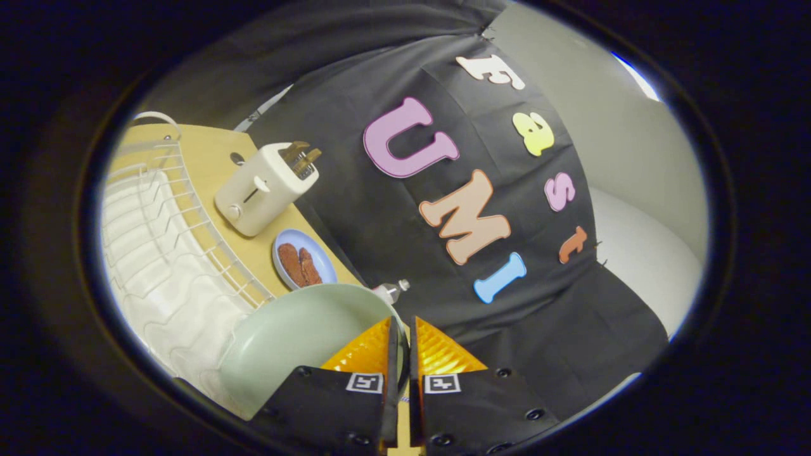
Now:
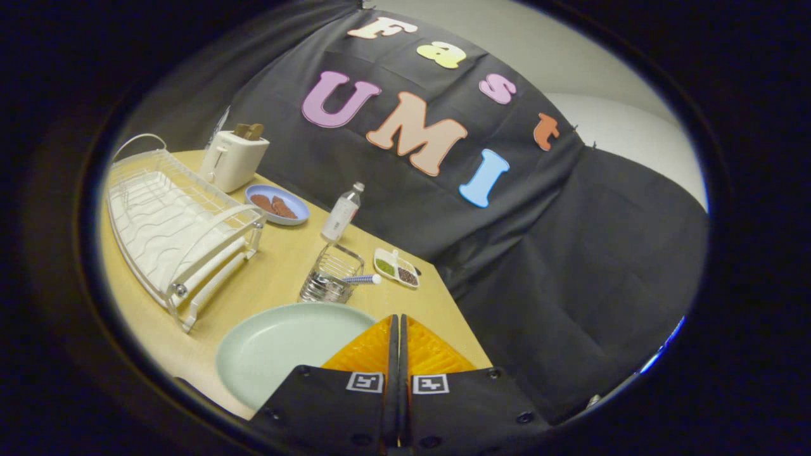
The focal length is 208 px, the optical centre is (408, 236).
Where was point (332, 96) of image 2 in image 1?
[404, 135]
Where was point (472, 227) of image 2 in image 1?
[468, 317]
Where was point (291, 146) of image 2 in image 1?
[335, 176]
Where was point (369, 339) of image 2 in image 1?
on the gripper
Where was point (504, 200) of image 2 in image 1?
[505, 301]
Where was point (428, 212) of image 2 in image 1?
[436, 295]
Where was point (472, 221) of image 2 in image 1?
[470, 312]
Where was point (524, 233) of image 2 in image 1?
[506, 326]
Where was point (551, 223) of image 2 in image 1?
[533, 326]
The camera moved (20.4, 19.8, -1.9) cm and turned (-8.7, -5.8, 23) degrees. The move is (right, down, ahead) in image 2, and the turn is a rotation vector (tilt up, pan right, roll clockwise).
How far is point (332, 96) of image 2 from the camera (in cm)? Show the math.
Match in image 1: (404, 135)
Lens distortion: too large to triangulate
Depth ≈ 64.0 cm
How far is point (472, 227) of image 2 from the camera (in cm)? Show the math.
Match in image 1: (468, 317)
Lens distortion: too large to triangulate
Depth ≈ 94.6 cm
